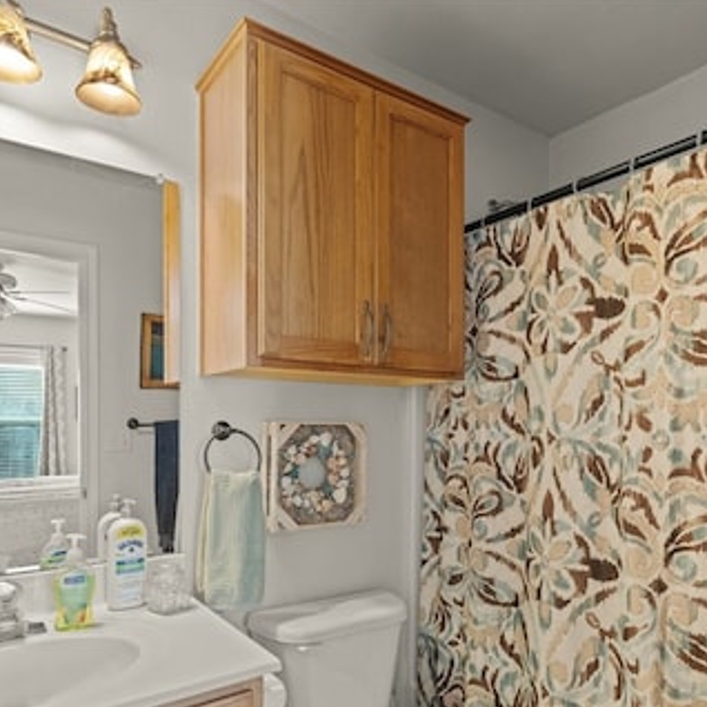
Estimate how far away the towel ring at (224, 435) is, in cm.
167.4
